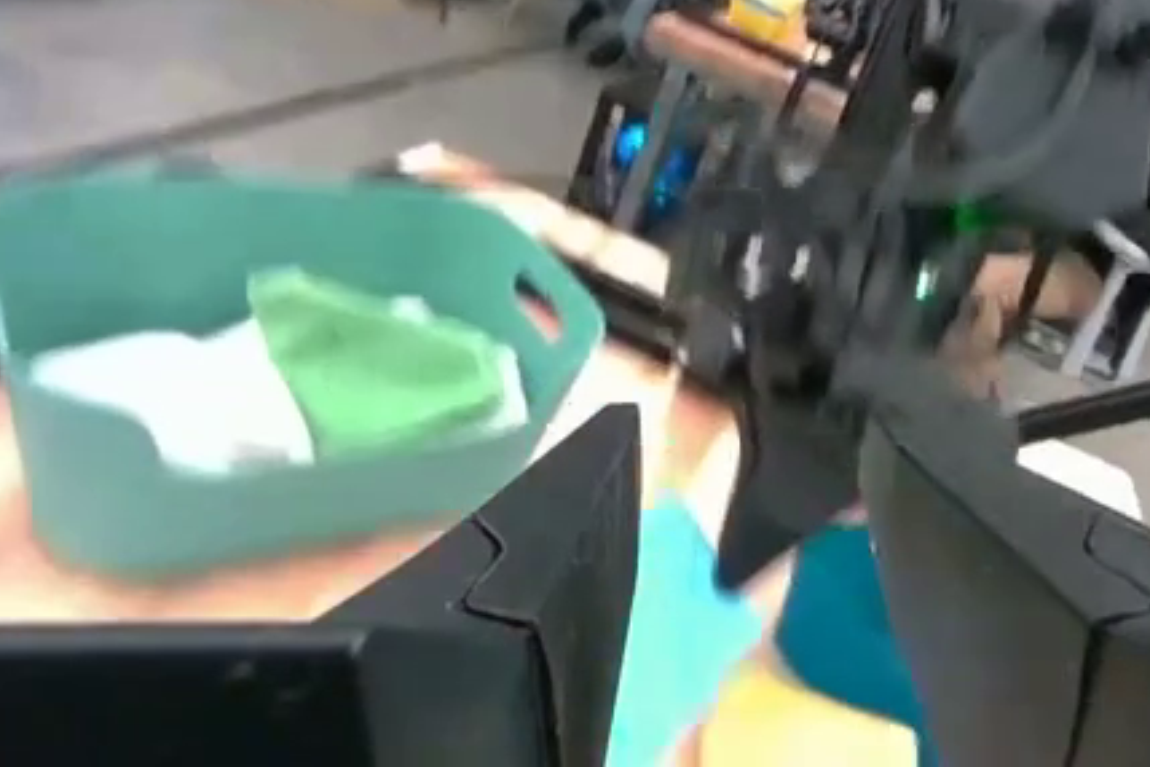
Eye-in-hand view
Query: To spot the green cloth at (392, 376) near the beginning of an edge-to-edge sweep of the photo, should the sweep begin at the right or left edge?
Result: left
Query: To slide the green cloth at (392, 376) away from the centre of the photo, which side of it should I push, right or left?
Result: right
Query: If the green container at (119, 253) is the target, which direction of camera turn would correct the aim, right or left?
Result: left
